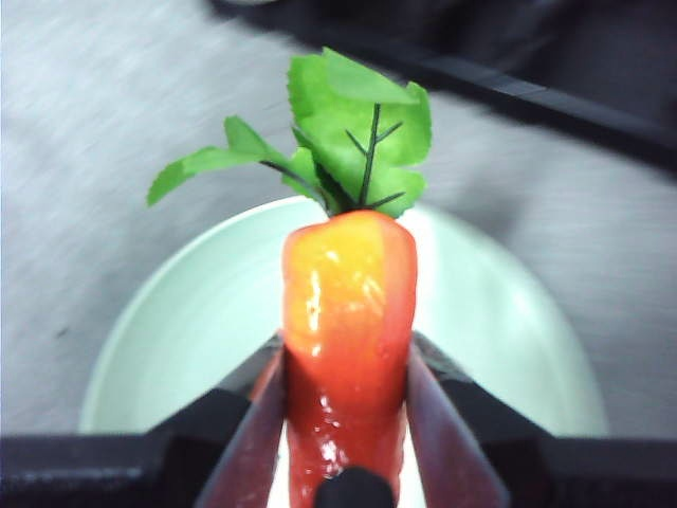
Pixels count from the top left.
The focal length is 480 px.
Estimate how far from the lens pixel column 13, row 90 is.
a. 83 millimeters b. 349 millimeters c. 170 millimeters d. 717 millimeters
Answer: b.
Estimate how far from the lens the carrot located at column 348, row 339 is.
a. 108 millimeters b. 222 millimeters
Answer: a.
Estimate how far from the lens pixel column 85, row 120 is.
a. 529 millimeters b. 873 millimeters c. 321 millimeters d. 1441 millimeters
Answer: c.
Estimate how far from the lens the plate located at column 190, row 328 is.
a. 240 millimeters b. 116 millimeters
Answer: a.
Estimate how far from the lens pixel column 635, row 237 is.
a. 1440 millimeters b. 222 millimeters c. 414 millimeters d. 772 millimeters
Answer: b.
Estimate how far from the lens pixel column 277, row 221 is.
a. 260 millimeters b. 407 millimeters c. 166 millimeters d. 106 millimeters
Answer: a.
